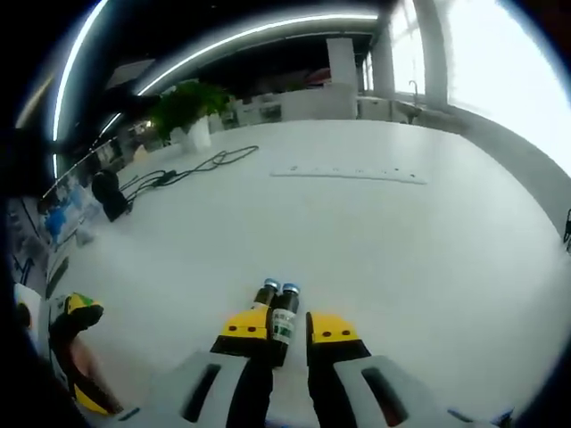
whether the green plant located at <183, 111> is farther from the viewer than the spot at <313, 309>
yes
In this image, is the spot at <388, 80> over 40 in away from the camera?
yes
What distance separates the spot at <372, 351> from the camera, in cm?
10.5 cm
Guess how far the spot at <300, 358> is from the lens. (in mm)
111 mm
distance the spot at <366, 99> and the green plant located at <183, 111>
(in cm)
237.8 cm
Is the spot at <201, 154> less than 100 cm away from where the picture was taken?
yes
